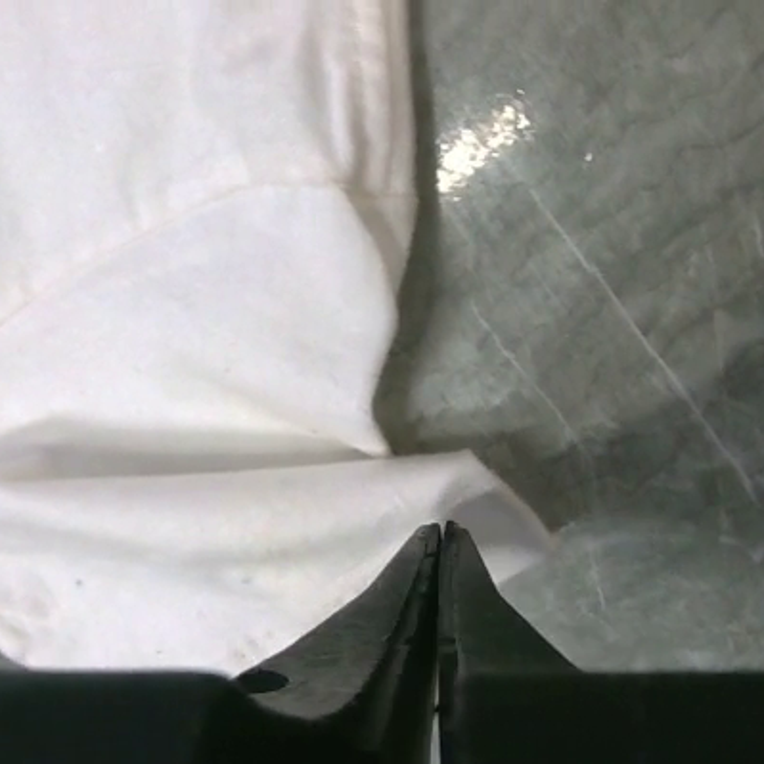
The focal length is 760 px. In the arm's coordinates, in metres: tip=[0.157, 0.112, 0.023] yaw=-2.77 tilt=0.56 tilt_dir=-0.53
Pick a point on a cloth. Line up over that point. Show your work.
Cloth: at (129, 211)
Where the gripper would land: (465, 520)
Error right in the image: about -0.082 m
Error up in the image: about 0.058 m
Image right, in the arm's axes = (cos(yaw), sin(yaw)) = (cos(-2.77), sin(-2.77)) = (-0.932, -0.363)
Image up, in the arm's axes = (-sin(yaw), cos(yaw)) = (0.363, -0.932)
Move = error right * image right + error up * image up = -0.082 * (-0.932, -0.363) + 0.058 * (0.363, -0.932) = (0.097, -0.024) m
Target = tip + move = (0.157, 0.112) + (0.097, -0.024) = (0.254, 0.088) m
Distance to move = sqrt(0.097^2 + (-0.024)^2) = 0.100 m
Lined up before the move (within 0.02 m)? 0.100 >= 0.02, so no
